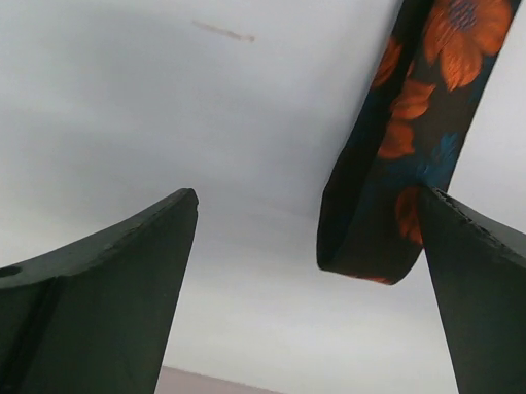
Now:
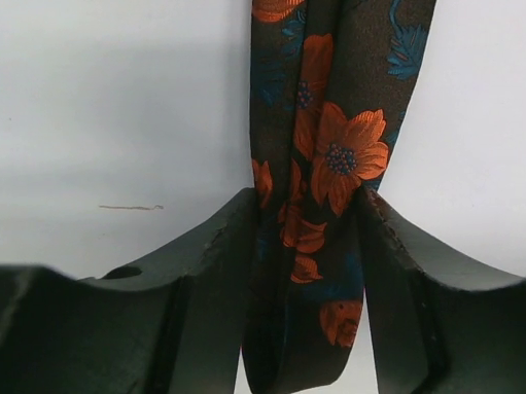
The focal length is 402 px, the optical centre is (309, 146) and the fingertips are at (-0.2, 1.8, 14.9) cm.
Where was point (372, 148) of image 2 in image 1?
[494, 8]
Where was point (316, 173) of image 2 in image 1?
[433, 24]
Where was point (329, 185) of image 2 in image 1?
[444, 42]
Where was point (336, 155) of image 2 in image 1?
[457, 8]
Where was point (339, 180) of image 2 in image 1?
[455, 38]
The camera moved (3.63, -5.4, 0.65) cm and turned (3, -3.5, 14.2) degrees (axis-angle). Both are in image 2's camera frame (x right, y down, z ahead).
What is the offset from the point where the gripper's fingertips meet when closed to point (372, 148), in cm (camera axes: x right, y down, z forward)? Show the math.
In image 1: (494, 8)
Lens distortion: small
With the camera's turn undone = (494, 8) rotated by (-3, 3.5, -14.2) degrees = (483, -17)
Disparity in y = -17 - 148 = -165 px
Pixels from centre = -17 - 146 = -163 px
Depth = (focal length * move down - pixels from centre * move ahead) / disparity = (402 * (-5.4) - (-163) * 0.65) / (-165) = (-2170.8 - (-105.95)) / (-165) = -2064.85 / (-165) = 12.5 cm
Right of the camera = (x - centre x) * depth / focal length = (372 - 309) * 12.5 / 402 = 2.0 cm
Down from the camera = (y - centre y) * depth / focal length = (148 - 146) * 12.5 / 402 = 0.1 cm
Offset = (right, down, depth) - fingertips = (2.0, 0.1, 12.5) - (-0.2, 1.8, 14.9) = (2.2, -1.7, -2.4) cm
If I closed now, would that point be between the fingertips? no
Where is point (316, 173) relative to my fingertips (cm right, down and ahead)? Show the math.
In image 1: (433, 24)
Lens distortion: small
With the camera's turn undone = (433, 24) rotated by (-3, 3.5, -14.2) degrees = (426, 15)
Disparity in y = 15 - 173 = -158 px
Pixels from centre = 15 - 146 = -131 px
Depth = (focal length * move down - pixels from centre * move ahead) / disparity = (402 * (-5.4) - (-131) * 0.65) / (-158) = (-2170.8 - (-85.15)) / (-158) = -2085.65 / (-158) = 13.2 cm
Right of the camera = (x - centre x) * depth / focal length = (316 - 309) * 13.2 / 402 = 0.2 cm
Down from the camera = (y - centre y) * depth / focal length = (173 - 146) * 13.2 / 402 = 0.9 cm
Offset = (right, down, depth) - fingertips = (0.2, 0.9, 13.2) - (-0.2, 1.8, 14.9) = (0.4, -0.9, -1.7) cm
If I closed now, would that point be between the fingertips? no
